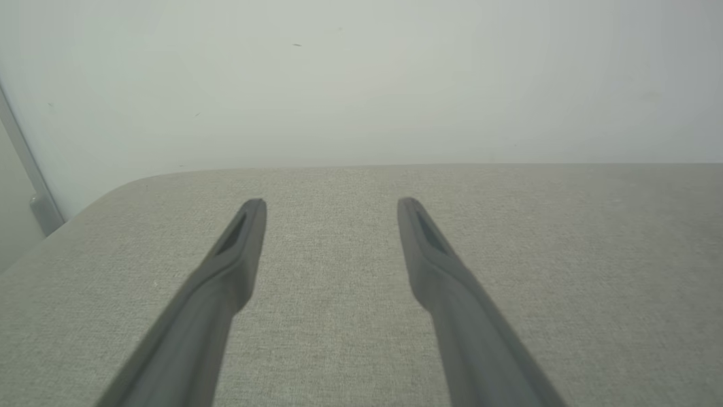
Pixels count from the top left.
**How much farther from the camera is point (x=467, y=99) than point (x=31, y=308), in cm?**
34.9 centimetres

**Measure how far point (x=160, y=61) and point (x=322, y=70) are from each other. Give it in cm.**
30.7 centimetres

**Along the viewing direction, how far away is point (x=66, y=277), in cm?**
30.0 centimetres

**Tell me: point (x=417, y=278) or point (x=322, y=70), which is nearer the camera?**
Point (x=417, y=278)

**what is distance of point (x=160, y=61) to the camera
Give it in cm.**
58.4 centimetres

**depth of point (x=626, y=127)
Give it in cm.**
64.5 centimetres

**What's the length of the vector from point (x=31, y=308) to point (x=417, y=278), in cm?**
36.2 centimetres

